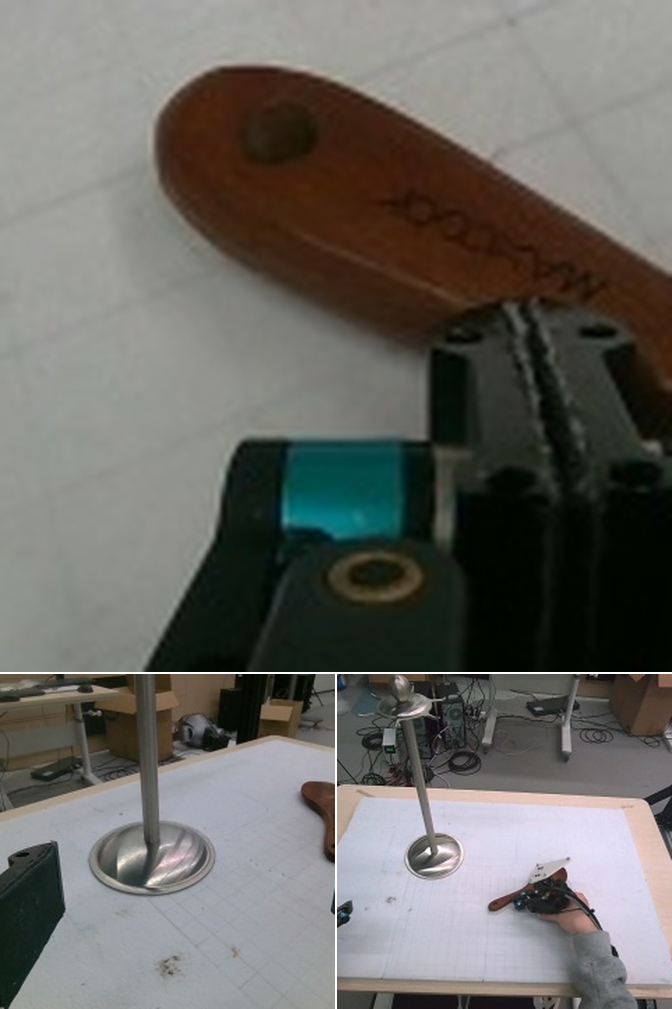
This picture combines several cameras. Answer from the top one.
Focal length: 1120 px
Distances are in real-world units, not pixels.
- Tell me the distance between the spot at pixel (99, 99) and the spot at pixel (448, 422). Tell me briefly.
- Around 8.1 centimeters, point to point.
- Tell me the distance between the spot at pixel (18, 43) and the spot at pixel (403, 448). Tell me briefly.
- Around 10.6 centimeters, point to point.
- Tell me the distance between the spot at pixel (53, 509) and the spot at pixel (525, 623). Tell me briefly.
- Around 6.4 centimeters, point to point.
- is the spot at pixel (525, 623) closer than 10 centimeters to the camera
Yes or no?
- yes
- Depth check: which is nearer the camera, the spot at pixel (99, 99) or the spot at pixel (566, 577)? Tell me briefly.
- The spot at pixel (566, 577), I think.
